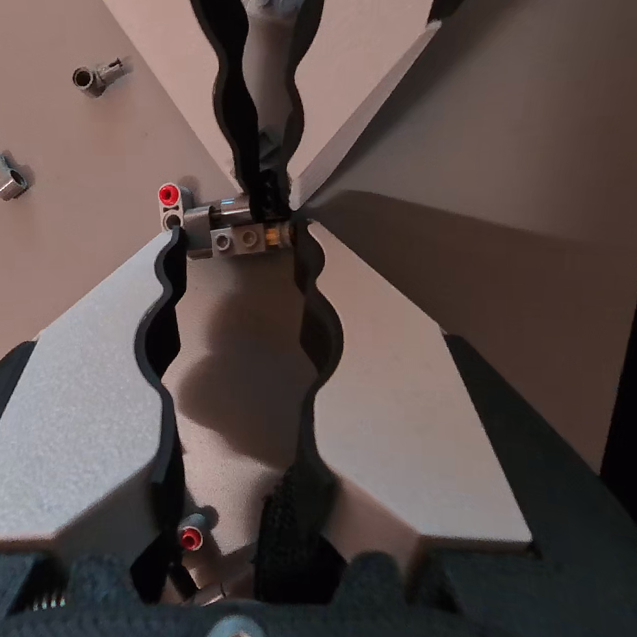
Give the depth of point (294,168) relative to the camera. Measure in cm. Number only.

12.0

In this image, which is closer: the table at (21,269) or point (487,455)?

point (487,455)

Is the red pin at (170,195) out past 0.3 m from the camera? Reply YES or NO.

NO.

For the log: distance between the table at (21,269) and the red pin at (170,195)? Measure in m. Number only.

0.061

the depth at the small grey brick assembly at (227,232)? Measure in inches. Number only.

5.7

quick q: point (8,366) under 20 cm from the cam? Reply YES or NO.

YES.

